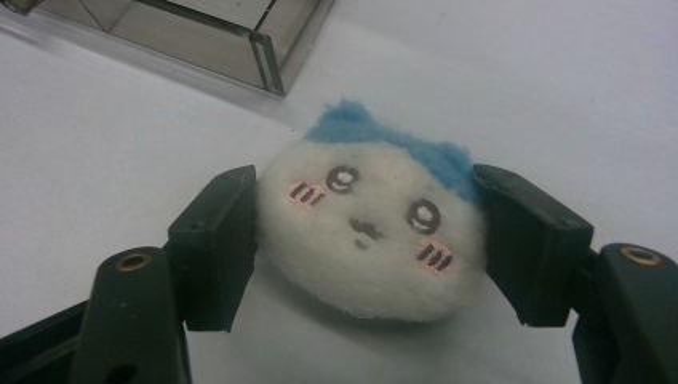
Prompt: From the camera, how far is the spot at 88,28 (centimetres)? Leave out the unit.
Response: 13.9

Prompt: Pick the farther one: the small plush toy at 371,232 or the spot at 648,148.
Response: spot at 648,148

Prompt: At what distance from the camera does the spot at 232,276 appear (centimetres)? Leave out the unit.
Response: 7.1

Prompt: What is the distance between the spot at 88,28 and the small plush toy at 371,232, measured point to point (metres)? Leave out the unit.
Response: 0.148

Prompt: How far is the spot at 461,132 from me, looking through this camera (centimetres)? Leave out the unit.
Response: 12.5

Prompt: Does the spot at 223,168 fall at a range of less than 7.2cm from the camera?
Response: no

